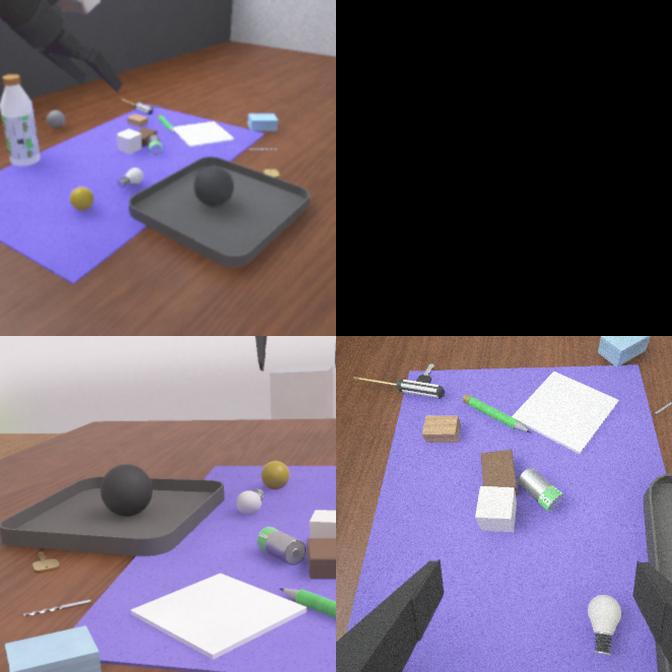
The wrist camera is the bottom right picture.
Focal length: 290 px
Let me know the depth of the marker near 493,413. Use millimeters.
The marker near 493,413 sits about 399 millimeters away.

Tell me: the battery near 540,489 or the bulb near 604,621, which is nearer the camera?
The bulb is closest.

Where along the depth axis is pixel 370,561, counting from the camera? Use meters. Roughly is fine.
Estimated at 0.33 meters.

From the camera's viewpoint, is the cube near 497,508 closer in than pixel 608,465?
Yep.

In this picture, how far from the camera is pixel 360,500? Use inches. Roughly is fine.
Around 15 inches.

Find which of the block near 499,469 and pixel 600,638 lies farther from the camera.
It's the block near 499,469.

